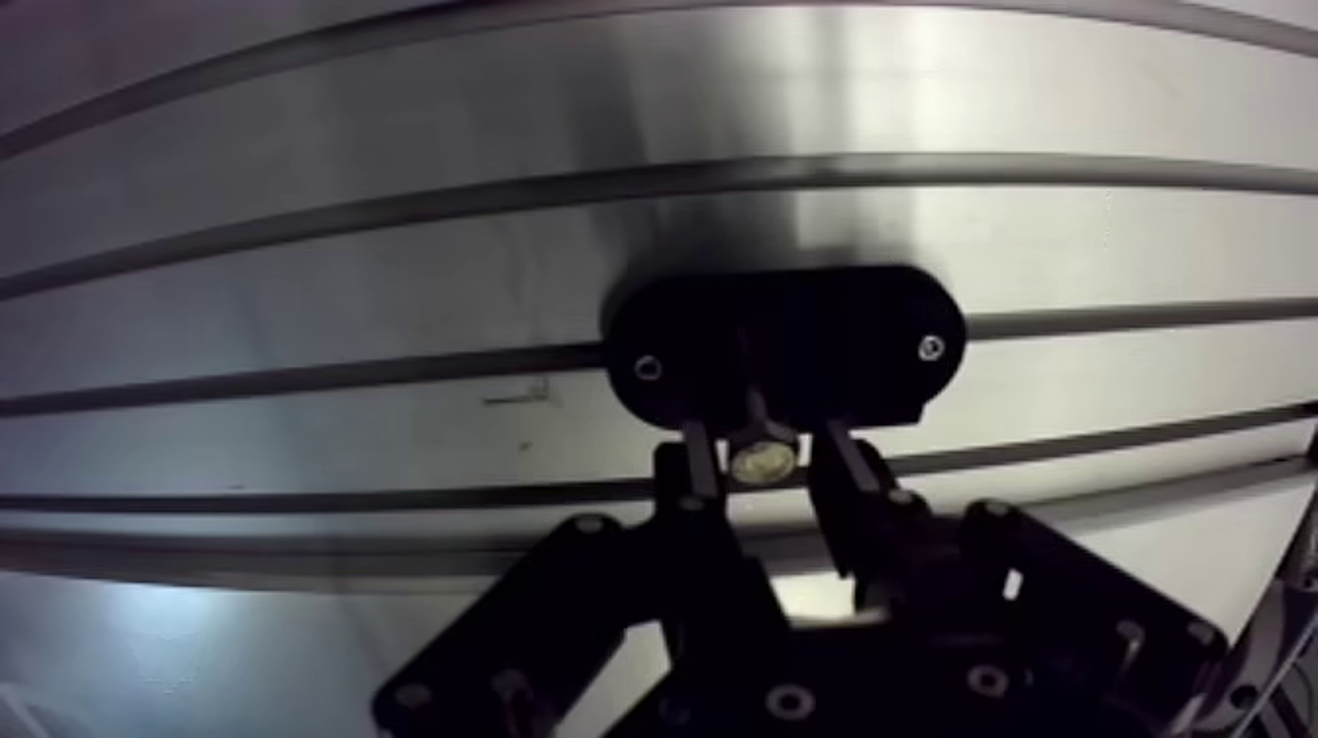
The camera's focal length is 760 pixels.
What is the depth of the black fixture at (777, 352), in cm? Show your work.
Actual size ≈ 10.4 cm
Endpoints: (607, 363), (966, 340)
Size in pixels = √((966 - 607)² + (363 - 340)²) = 360 px
Distance = focal length × actual size / size in pixels = 760 × 10.4 / 360 = 22.0 cm
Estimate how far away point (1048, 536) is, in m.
0.120
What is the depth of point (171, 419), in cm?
23.3
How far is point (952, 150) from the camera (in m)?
0.185
